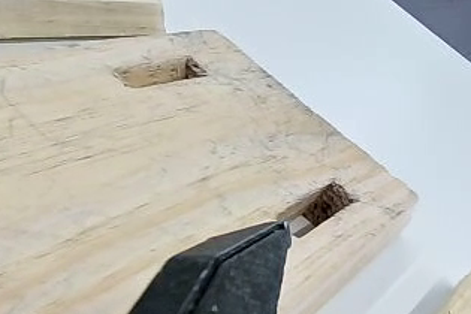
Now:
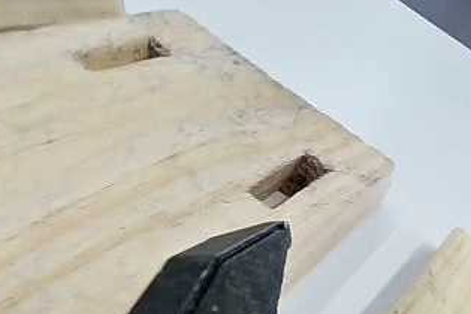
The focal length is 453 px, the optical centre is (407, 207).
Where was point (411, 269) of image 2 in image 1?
[429, 305]
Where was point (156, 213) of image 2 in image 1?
[185, 237]
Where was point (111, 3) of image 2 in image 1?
[152, 19]
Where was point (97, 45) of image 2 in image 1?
[137, 62]
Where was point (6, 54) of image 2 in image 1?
[49, 66]
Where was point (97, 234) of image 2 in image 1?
[127, 257]
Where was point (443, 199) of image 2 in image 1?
[462, 233]
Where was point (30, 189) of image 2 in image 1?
[64, 207]
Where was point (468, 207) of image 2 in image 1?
out of view
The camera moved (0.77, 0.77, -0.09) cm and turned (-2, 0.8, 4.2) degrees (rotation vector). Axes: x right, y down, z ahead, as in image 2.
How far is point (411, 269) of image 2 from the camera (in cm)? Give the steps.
Match in image 1: (429, 305)
Lens distortion: small
With the camera's turn undone = (429, 305) rotated by (2, -0.8, -4.2) degrees = (429, 287)
Parallax in x = 429 − 411 = 18 px
Pixels from centre = 429 − 407 = 22 px
Depth = (focal length × move right − pixels from centre × move ahead) / parallax = (453 × 0.77 − 22 × (-0.09)) / 18 = (348.81 − (-1.98)) / 18 = 350.79 / 18 = 19.5 cm
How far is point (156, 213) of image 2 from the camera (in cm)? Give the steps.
Match in image 1: (185, 237)
Lens distortion: small
With the camera's turn undone = (185, 237) rotated by (2, -0.8, -4.2) degrees = (180, 238)
Parallax in y = 238 − 213 = 25 px
Pixels from centre = 238 − 207 = 31 px
Depth = (focal length × move down − pixels from centre × move ahead) / parallax = (453 × 0.77 − 31 × (-0.09)) / 25 = (348.81 − (-2.79)) / 25 = 351.6 / 25 = 14.1 cm
